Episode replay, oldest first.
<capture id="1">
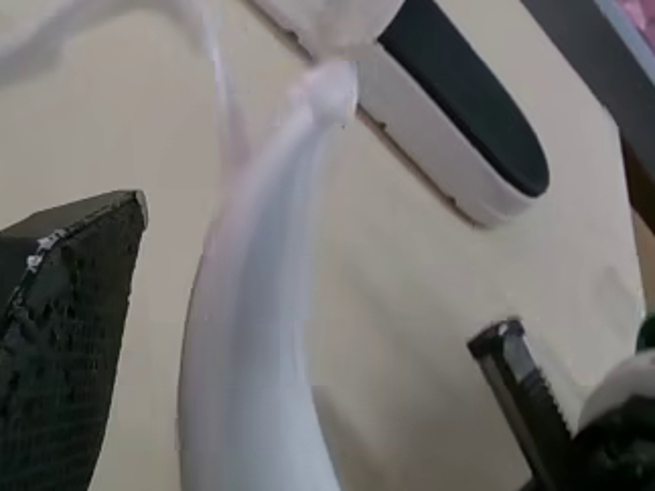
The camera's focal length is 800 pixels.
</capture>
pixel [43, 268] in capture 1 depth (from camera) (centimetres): 7.1
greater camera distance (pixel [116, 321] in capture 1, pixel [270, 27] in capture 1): pixel [270, 27] in capture 1
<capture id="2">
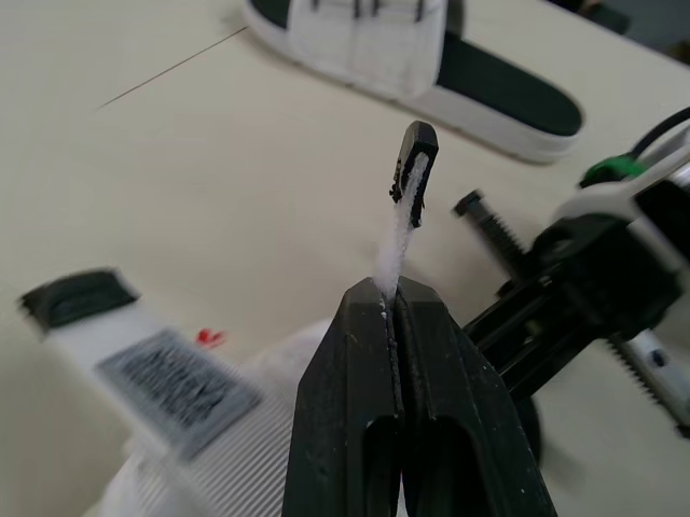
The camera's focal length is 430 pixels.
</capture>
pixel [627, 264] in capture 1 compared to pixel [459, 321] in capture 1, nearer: pixel [459, 321] in capture 1
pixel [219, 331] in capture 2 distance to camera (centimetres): 17.4
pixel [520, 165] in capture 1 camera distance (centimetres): 34.4
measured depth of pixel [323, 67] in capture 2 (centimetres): 29.9
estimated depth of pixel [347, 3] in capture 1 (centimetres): 28.5
